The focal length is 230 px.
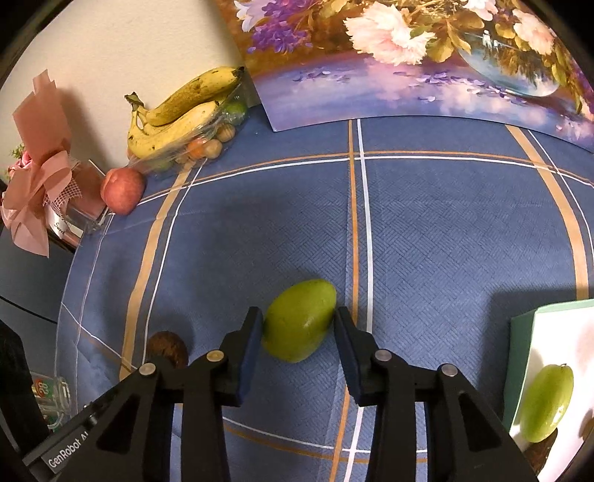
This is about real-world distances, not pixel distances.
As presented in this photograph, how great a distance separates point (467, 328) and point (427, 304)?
0.032m

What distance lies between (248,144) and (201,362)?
0.246 m

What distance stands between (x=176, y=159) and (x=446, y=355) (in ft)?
1.211

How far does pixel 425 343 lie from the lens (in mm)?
112

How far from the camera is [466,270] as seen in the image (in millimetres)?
117

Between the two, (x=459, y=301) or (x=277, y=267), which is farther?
(x=277, y=267)

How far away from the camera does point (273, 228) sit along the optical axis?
179mm

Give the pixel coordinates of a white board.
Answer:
(553, 334)

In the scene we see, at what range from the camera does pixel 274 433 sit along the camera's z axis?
11.6 centimetres

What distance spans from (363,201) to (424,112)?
0.144 metres

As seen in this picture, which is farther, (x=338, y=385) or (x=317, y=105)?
(x=317, y=105)

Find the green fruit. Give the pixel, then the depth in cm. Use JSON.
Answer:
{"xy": [300, 320], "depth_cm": 11.0}

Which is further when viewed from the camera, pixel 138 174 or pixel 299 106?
pixel 138 174

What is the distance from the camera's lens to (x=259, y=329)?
0.109 metres

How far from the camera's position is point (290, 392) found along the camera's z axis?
127 millimetres

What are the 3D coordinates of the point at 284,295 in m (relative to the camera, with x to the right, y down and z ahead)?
(-0.006, 0.022, 0.122)

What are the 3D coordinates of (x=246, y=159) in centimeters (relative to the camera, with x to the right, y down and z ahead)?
(-5.5, -10.6, 23.4)

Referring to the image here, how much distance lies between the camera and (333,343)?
132 mm

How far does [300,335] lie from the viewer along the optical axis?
0.110 metres
